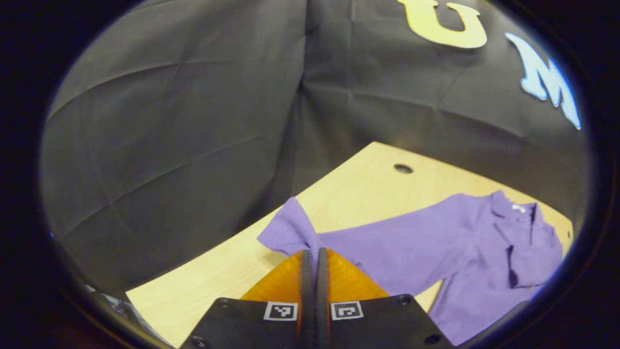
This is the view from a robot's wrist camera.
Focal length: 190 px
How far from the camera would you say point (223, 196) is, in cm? roughly 70.0 centimeters
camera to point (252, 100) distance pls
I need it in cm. roughly 66.6 centimeters
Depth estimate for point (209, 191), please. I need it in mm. roughly 639 millimeters
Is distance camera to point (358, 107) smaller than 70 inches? yep
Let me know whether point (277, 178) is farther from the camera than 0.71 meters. yep
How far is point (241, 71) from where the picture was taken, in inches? roughly 22.1 inches
